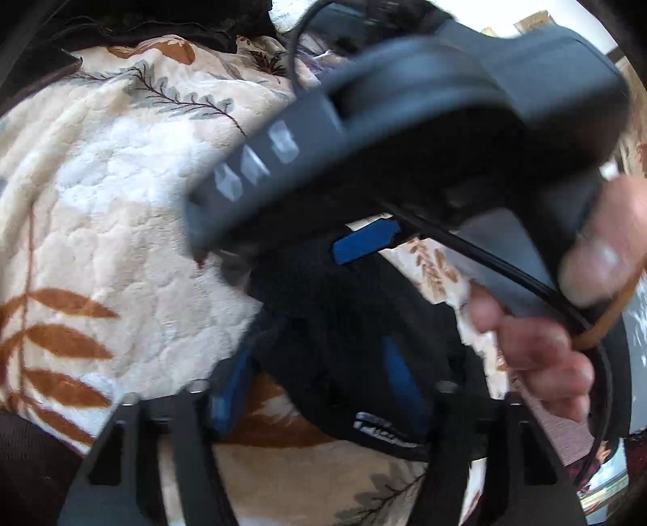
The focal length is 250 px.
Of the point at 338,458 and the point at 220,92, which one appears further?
the point at 220,92

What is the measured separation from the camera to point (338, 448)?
0.381ft

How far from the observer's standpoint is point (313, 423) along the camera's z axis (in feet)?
0.374

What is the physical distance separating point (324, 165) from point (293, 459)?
4.94 inches

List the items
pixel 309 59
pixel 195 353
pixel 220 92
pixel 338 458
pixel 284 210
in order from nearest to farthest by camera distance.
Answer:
1. pixel 284 210
2. pixel 195 353
3. pixel 338 458
4. pixel 220 92
5. pixel 309 59

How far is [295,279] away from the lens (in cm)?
13.7

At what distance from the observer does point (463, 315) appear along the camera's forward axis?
1.549ft

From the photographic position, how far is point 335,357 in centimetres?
12.1

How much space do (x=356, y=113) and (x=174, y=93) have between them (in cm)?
20.9

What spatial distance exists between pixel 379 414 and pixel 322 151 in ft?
0.451

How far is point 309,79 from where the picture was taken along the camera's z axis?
451mm

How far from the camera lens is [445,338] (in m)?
0.282

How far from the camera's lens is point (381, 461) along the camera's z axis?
0.130 m

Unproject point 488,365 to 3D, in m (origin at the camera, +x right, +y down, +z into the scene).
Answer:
(0.368, 0.207, 0.431)

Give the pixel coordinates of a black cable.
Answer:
(505,266)

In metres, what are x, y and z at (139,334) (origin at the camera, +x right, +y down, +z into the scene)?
(-0.073, 0.025, 0.078)

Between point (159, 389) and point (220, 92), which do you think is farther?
point (220, 92)

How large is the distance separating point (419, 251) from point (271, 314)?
386mm
